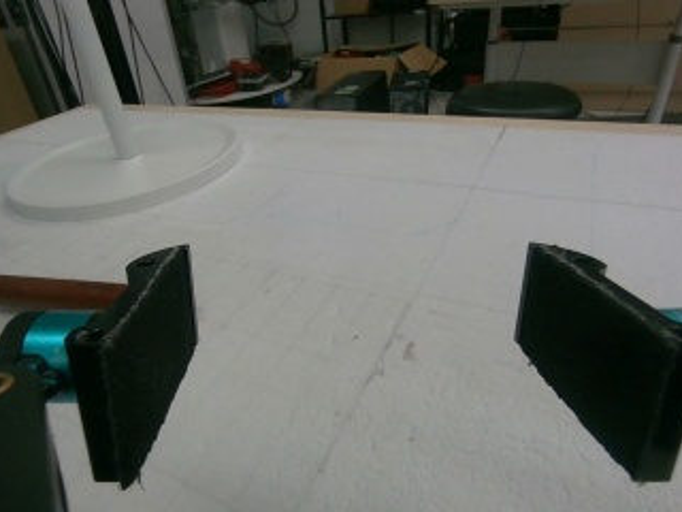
<question>Please tell me the depth of pixel <88, 269> as seen from the camera.
(A) 27.6 cm (B) 18.0 cm</question>
<answer>A</answer>
<question>How far does the camera sit from pixel <5, 171>?
(A) 21.0 cm (B) 44.5 cm</question>
<answer>B</answer>
<question>distance camera pixel <82, 329>
(A) 27.0 cm (B) 13.4 cm (C) 6.7 cm (D) 54.1 cm</question>
<answer>C</answer>
<question>What's the camera depth reading for pixel <531, 133>?
(A) 376.1 cm (B) 84.5 cm (C) 178.3 cm (D) 40.1 cm</question>
<answer>D</answer>
<question>Measure how far pixel <82, 329> and pixel <616, 129> are from each other.
(A) 43.5 cm (B) 4.5 cm (C) 9.6 cm (D) 20.5 cm</question>
<answer>A</answer>
<question>Can you tell if pixel <199, 393> is more than 30 cm away from the camera?
(A) Yes (B) No</question>
<answer>B</answer>
<question>Distance between pixel <531, 133> and pixel <88, 269> please
(A) 35.8 cm (B) 7.5 cm (C) 16.4 cm (D) 78.0 cm</question>
<answer>A</answer>
